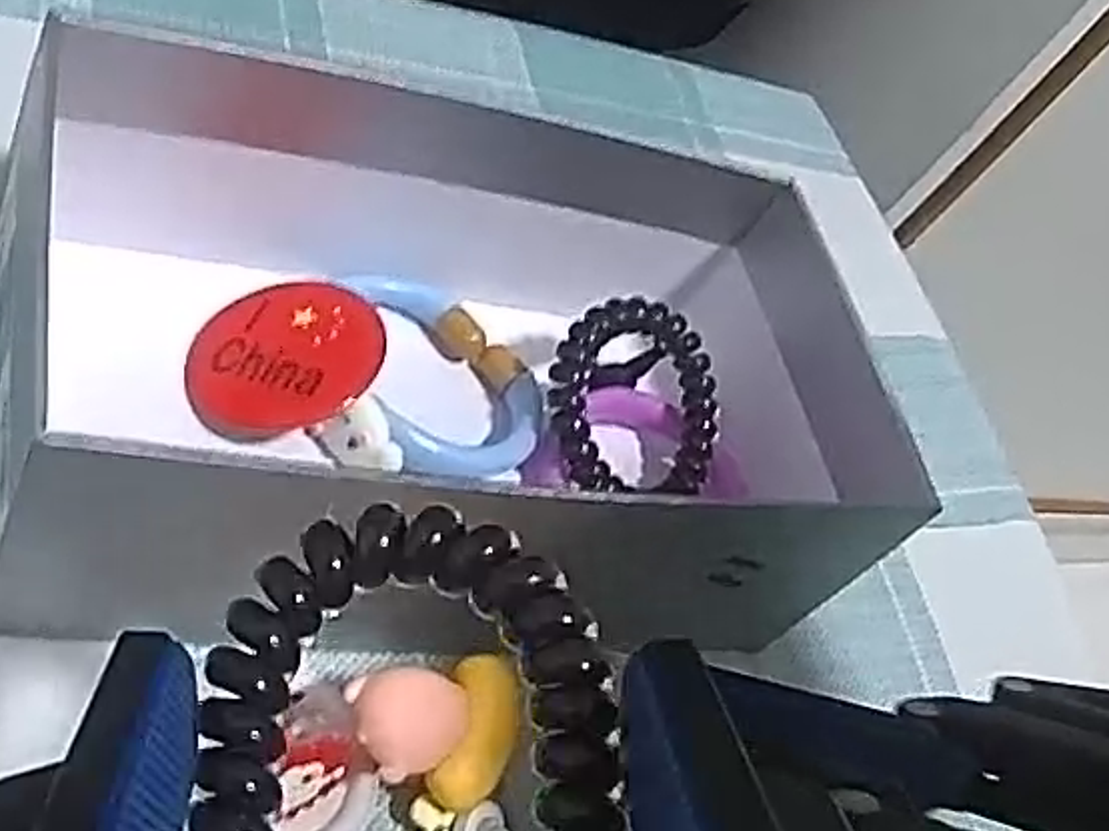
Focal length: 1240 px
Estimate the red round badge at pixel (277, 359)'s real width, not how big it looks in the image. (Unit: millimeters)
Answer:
43
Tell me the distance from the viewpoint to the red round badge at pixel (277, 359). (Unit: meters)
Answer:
0.254
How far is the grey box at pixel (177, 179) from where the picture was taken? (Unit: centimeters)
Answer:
25.8
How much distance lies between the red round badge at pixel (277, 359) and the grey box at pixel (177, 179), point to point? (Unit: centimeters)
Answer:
4.5
